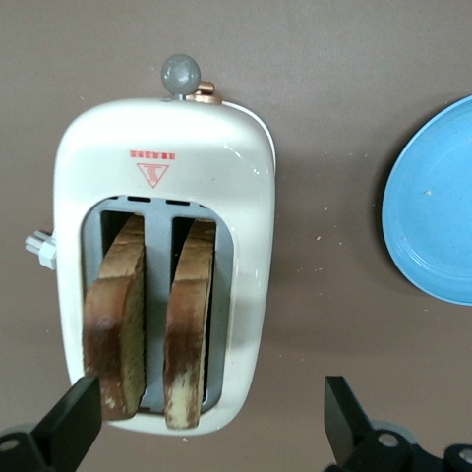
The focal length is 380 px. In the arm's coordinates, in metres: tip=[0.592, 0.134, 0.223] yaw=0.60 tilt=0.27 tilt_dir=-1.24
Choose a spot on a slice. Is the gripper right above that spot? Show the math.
Slice: at (189, 300)
Where the gripper would land: (227, 305)
Error right in the picture ≈ -0.015 m
Error up in the picture ≈ 0.022 m
Picture right, in the arm's axes = (cos(yaw), sin(yaw)) = (cos(0.60), sin(0.60)) = (0.825, 0.565)
Picture up, in the arm's axes = (-sin(yaw), cos(yaw)) = (-0.565, 0.825)
Move = error right * picture right + error up * picture up = -0.015 * (0.825, 0.565) + 0.022 * (-0.565, 0.825) = (-0.025, 0.010) m
New position = tip + move = (0.592, 0.134) + (-0.025, 0.010) = (0.567, 0.144) m
Distance to move = sqrt((-0.025)^2 + 0.010^2) = 0.027 m
Lined up (within 0.02 m)? 0.027 >= 0.02, so no
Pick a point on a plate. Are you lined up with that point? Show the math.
Plate: at (466, 196)
Where the gripper would land: (227, 305)
Error right in the picture ≈ 0.209 m
Error up in the picture ≈ 0.031 m
Picture right, in the arm's axes = (cos(yaw), sin(yaw)) = (cos(0.60), sin(0.60)) = (0.825, 0.565)
Picture up, in the arm's axes = (-sin(yaw), cos(yaw)) = (-0.565, 0.825)
Move = error right * picture right + error up * picture up = 0.209 * (0.825, 0.565) + 0.031 * (-0.565, 0.825) = (0.155, 0.144) m
New position = tip + move = (0.592, 0.134) + (0.155, 0.144) = (0.747, 0.278) m
Distance to move = sqrt(0.155^2 + 0.144^2) = 0.212 m
Lined up (within 0.02 m)? 0.212 >= 0.02, so no
